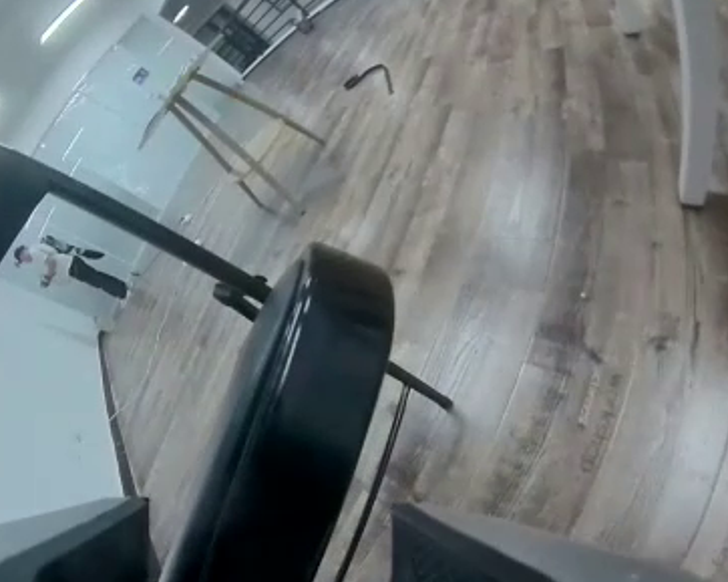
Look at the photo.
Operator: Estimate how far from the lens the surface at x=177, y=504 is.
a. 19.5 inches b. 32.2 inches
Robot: b.
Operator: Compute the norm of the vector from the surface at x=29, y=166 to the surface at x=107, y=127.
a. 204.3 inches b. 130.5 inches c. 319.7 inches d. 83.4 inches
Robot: a.
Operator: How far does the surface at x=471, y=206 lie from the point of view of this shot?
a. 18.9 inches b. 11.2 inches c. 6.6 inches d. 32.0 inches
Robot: d.
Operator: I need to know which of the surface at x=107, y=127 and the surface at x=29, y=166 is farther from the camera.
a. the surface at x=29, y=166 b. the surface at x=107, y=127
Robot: b.
